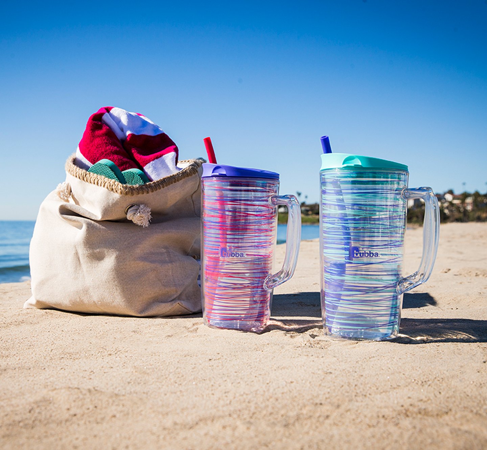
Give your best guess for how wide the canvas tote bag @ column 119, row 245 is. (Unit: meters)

0.279 meters

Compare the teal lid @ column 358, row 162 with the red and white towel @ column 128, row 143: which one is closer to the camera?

the teal lid

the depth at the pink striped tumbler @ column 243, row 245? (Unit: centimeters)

95.3 centimeters

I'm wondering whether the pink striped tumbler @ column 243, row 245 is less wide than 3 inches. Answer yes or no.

no

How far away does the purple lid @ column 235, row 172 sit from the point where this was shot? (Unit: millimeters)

940 millimeters

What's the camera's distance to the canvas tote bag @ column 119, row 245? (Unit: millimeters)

1068 millimeters

